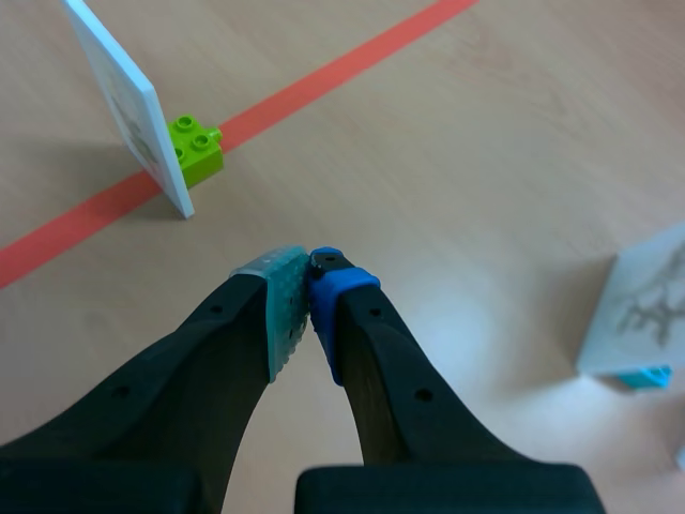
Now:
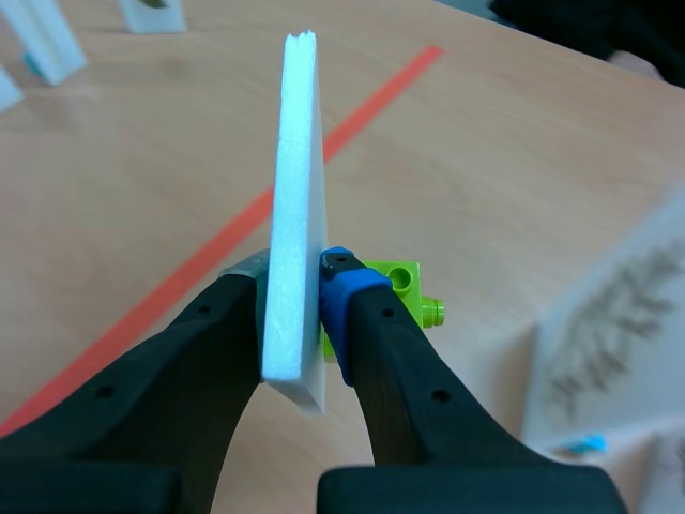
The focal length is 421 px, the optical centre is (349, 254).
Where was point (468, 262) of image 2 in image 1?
[555, 178]
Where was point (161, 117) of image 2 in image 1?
out of view
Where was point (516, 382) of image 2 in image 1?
[583, 306]
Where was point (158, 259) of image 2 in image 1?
[229, 99]
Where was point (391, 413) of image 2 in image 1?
on the gripper
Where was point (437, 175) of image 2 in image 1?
[538, 80]
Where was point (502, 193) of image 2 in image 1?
[604, 116]
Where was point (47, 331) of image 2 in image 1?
[104, 147]
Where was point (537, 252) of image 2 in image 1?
[629, 185]
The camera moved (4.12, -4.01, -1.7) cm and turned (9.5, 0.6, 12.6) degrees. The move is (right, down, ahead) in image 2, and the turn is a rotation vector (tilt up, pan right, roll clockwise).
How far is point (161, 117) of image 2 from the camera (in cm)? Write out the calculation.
Match in image 1: out of view, so can't triangulate
Depth by eye ≈ 39.4 cm
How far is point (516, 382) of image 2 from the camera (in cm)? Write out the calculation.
Match in image 1: (583, 306)
Lens distortion: small
Without the rotation = (583, 306) rotated by (-9.5, -0.6, -12.6) degrees = (596, 324)
Parallax in x = 596 - 516 = 80 px
Pixels from centre = 596 - 349 = 247 px
Depth = (focal length × move right - pixels from centre × move ahead) / parallax = (421 × 4.12 - 247 × (-1.7)) / 80 = (1734.52 - (-419.9)) / 80 = 2154.42 / 80 = 26.9 cm
